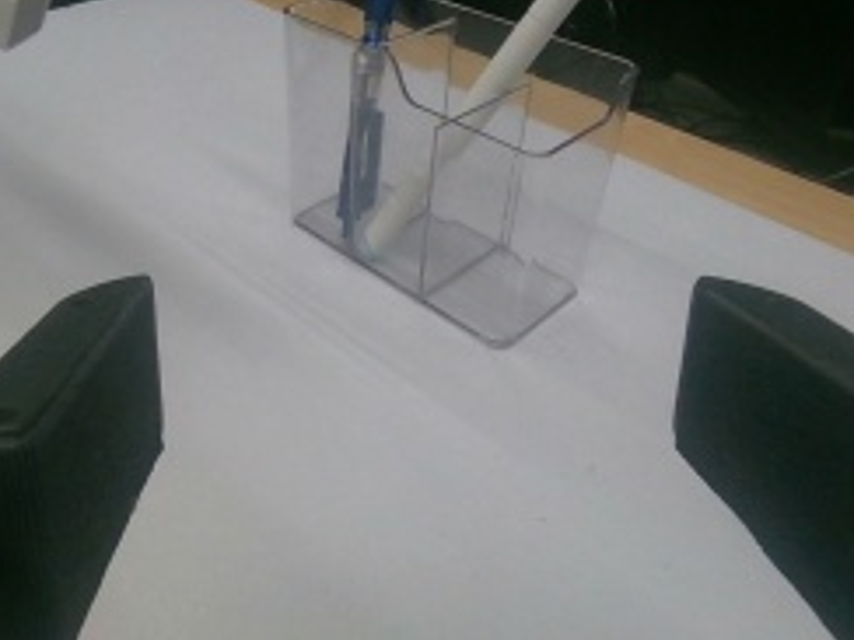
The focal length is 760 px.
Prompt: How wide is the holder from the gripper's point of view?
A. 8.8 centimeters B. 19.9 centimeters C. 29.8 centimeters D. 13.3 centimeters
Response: D. 13.3 centimeters

